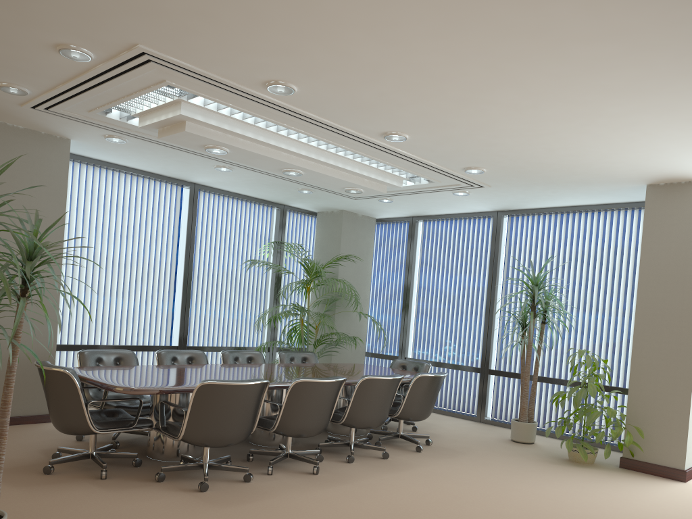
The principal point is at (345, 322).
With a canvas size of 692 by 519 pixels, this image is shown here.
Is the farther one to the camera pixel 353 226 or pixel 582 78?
pixel 353 226

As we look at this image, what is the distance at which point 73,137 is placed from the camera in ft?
20.6

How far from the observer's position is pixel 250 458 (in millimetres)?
5441

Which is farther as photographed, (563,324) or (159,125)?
(563,324)

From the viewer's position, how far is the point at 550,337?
8053 mm

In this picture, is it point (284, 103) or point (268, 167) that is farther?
point (268, 167)

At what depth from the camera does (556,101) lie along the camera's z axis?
4.21 metres

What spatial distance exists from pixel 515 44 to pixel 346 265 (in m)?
6.28

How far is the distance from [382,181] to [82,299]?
3.94 m

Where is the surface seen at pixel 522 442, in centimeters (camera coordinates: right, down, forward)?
(215, 146, 728)

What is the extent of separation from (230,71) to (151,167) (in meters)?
3.68

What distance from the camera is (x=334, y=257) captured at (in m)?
9.53

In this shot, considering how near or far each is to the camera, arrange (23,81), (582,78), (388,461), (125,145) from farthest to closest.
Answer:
(125,145) → (388,461) → (23,81) → (582,78)

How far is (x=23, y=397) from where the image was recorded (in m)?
6.21

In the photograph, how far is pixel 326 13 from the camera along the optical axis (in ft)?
10.6

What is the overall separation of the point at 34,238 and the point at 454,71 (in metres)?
2.73

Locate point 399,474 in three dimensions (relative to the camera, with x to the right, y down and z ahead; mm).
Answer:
(483, 1382, 5423)

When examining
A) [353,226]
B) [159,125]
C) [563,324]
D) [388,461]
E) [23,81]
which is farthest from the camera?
[353,226]

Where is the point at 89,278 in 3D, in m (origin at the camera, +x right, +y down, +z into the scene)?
(-3.18, -0.56, 7.38)

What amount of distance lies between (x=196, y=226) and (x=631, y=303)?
5.87 metres

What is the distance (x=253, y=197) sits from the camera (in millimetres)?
8958

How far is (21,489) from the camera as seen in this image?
4232 millimetres

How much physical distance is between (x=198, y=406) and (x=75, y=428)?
991 mm
